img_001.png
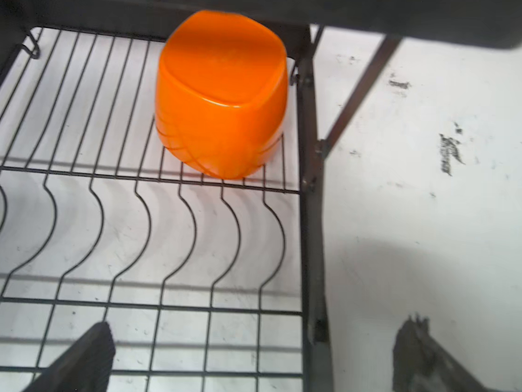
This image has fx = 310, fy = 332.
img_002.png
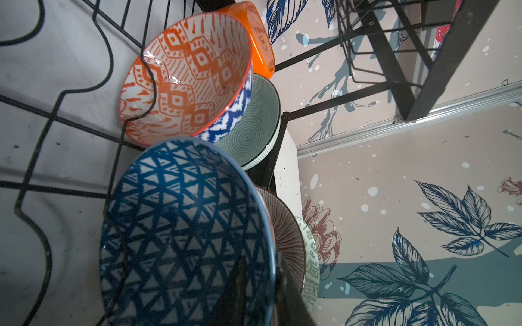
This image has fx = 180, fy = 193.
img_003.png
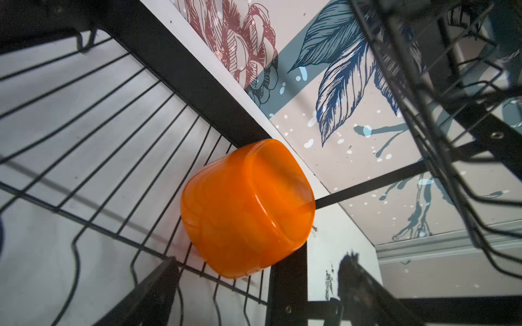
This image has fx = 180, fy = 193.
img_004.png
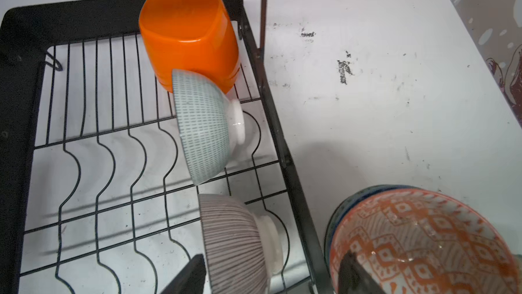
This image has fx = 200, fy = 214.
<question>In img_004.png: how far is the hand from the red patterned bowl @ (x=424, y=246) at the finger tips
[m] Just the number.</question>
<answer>0.165</answer>
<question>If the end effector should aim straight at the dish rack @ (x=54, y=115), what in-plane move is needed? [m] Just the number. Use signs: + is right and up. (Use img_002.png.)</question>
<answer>(-0.127, +0.059)</answer>
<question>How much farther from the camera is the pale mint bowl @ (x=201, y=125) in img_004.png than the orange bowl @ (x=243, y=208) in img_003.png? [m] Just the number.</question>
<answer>0.035</answer>
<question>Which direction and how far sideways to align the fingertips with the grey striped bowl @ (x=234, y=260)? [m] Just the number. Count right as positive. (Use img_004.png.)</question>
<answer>-0.025</answer>
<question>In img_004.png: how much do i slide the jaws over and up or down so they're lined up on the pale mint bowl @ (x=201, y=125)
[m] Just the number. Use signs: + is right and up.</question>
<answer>(-0.059, +0.032)</answer>
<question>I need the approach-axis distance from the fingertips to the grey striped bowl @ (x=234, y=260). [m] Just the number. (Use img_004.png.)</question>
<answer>0.024</answer>
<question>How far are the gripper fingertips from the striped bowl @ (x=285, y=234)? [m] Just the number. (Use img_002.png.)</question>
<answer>0.066</answer>
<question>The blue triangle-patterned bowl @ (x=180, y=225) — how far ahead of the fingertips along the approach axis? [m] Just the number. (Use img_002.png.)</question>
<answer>0.032</answer>
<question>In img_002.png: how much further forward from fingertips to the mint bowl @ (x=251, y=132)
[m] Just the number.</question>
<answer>0.116</answer>
